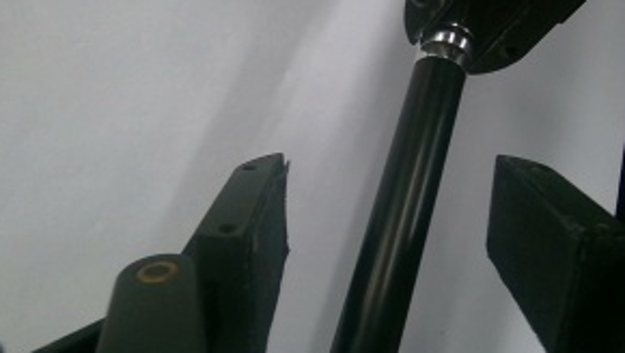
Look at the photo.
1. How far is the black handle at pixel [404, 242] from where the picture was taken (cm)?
8.6 cm
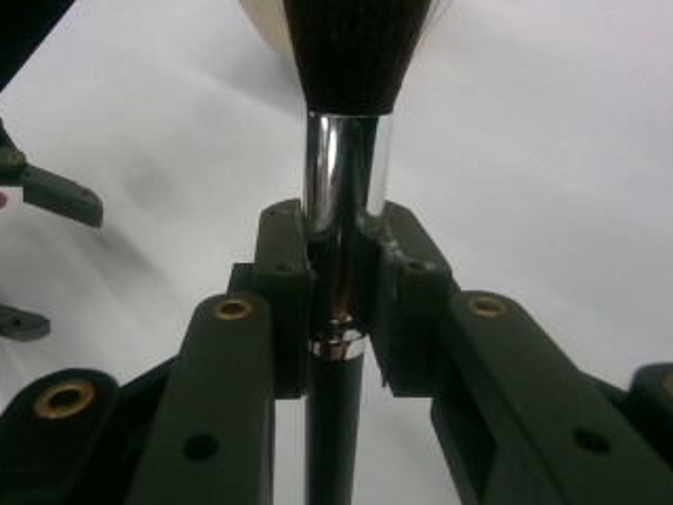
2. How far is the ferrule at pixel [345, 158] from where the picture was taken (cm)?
8.5 cm
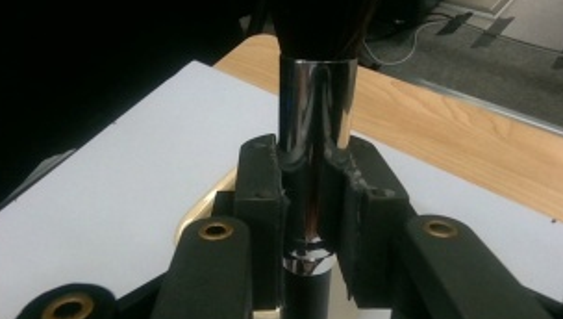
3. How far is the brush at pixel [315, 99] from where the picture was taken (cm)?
8.9 cm
